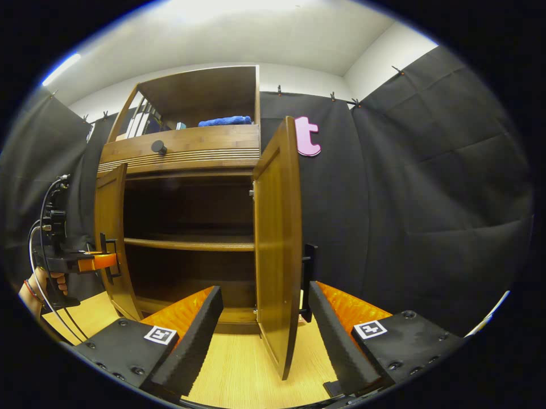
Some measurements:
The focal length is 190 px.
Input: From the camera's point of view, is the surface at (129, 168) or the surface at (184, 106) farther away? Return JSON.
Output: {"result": "surface at (184, 106)"}
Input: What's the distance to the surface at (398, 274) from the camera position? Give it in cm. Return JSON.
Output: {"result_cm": 68.0}
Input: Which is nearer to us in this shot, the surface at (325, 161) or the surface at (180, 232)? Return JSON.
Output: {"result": "surface at (180, 232)"}
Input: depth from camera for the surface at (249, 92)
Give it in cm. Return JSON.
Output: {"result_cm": 76.3}
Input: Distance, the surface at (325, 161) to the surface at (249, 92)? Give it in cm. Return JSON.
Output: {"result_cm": 61.1}
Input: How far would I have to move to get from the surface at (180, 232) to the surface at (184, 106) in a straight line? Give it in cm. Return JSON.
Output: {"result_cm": 79.9}
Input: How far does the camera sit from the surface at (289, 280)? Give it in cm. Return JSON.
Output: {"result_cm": 19.5}
